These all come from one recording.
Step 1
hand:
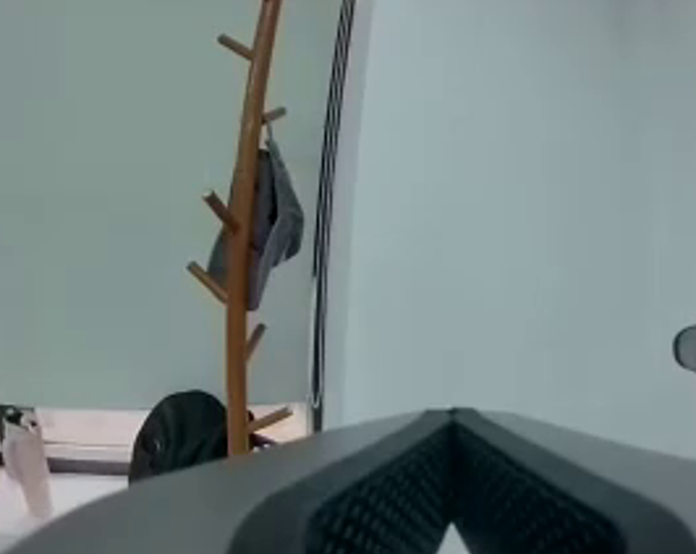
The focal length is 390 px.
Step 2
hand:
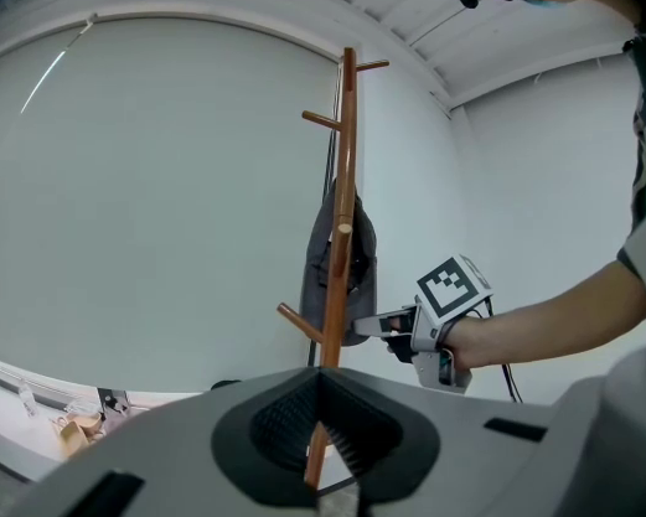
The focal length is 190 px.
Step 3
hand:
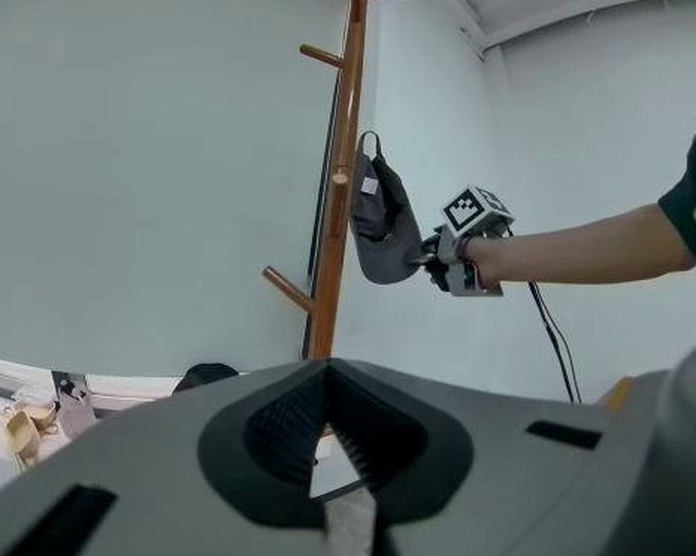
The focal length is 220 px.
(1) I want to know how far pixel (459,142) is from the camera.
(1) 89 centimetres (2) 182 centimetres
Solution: (1) 89 centimetres
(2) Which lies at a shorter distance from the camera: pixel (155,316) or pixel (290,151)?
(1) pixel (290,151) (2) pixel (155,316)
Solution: (2) pixel (155,316)
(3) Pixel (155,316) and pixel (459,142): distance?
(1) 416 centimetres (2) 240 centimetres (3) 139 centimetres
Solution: (3) 139 centimetres
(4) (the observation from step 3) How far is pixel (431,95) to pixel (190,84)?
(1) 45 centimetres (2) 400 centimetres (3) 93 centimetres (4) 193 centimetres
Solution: (3) 93 centimetres
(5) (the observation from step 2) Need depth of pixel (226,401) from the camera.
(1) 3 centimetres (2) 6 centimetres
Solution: (2) 6 centimetres
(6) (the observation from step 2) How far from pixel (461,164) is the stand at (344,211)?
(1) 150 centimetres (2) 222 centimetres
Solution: (1) 150 centimetres
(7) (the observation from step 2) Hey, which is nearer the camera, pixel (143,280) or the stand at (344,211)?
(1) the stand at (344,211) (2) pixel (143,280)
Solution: (1) the stand at (344,211)
